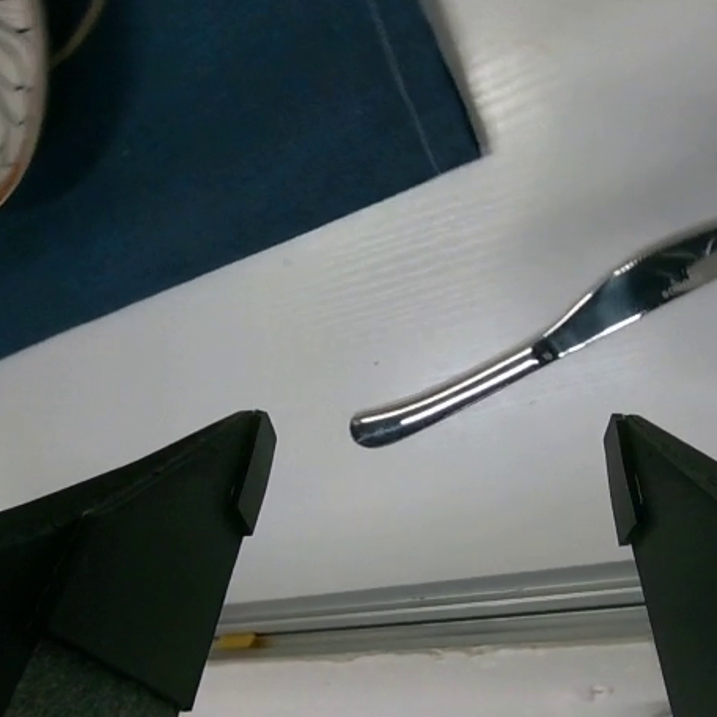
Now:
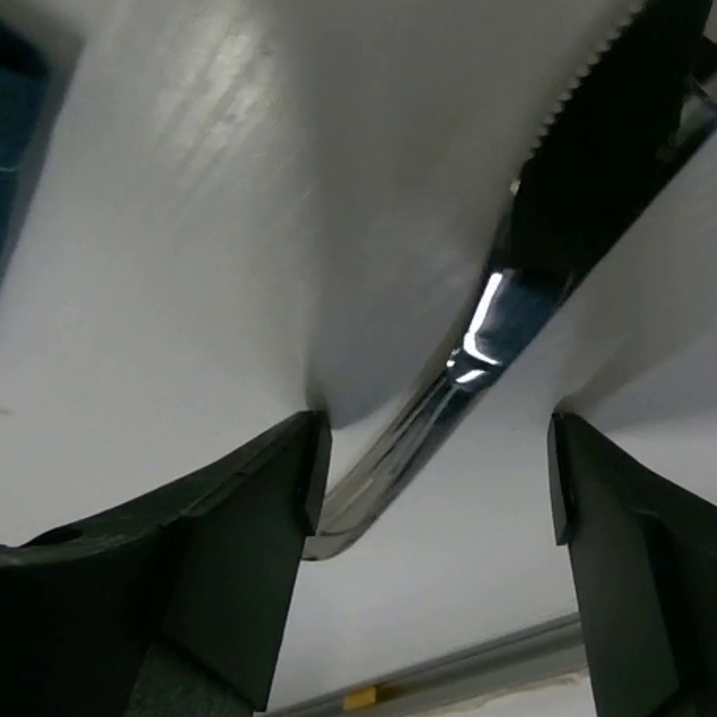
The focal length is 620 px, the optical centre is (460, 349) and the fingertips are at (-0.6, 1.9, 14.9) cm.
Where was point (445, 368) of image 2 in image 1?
[524, 350]
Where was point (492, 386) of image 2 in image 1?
[547, 365]
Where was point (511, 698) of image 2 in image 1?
[377, 658]
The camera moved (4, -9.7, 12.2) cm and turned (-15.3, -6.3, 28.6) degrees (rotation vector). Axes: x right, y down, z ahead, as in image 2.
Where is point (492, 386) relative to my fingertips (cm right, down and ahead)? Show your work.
Match in image 1: (547, 365)
Lens distortion: small
With the camera's turn undone = (547, 365) rotated by (15.3, 6.3, -28.6) degrees = (575, 137)
Disparity in y = 137 - 386 = -249 px
Pixels from centre = 137 - 349 = -212 px
Depth = (focal length × move down - pixels from centre × move ahead) / disparity = (620 × (-9.7) - (-212) × 12.2) / (-249) = (-6014 - (-2586.4)) / (-249) = -3427.6 / (-249) = 13.8 cm
Right of the camera = (x - centre x) × depth / focal length = (492 - 460) × 13.8 / 620 = 0.7 cm
Down from the camera = (y - centre y) × depth / focal length = (386 - 349) × 13.8 / 620 = 0.8 cm
Offset = (right, down, depth) - fingertips = (0.7, 0.8, 13.8) - (-0.6, 1.9, 14.9) = (1.3, -1.1, -1.1) cm
Would the fingertips close on that exact spot? maybe
